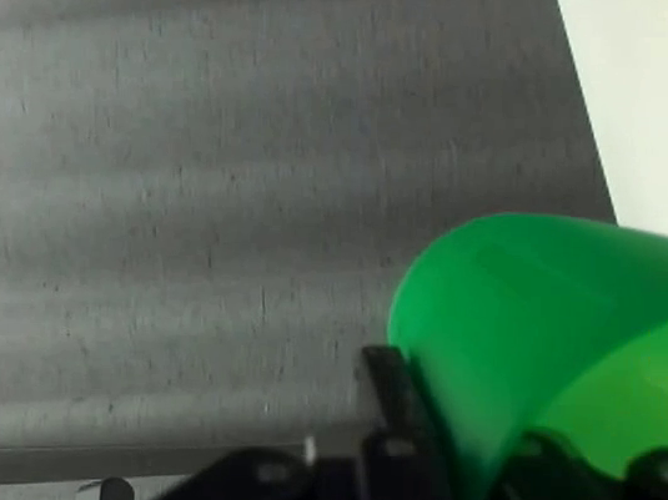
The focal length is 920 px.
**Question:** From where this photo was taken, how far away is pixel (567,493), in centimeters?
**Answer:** It's roughly 11.8 cm from the lens.

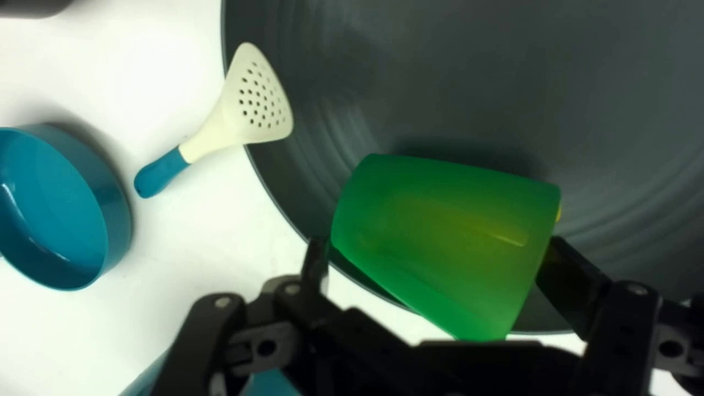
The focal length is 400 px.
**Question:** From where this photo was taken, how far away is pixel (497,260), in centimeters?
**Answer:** It's roughly 14.5 cm from the lens.

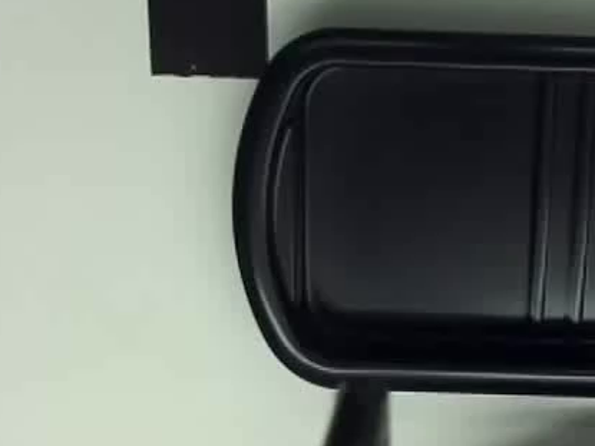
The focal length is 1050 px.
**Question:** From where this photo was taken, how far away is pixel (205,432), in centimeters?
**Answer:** It's roughly 51.2 cm from the lens.

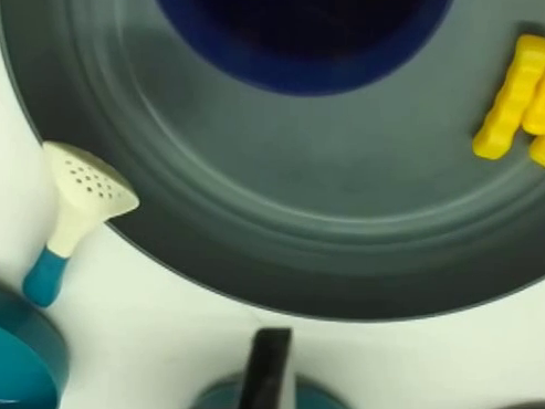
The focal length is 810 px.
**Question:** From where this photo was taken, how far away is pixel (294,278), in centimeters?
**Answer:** It's roughly 37.1 cm from the lens.

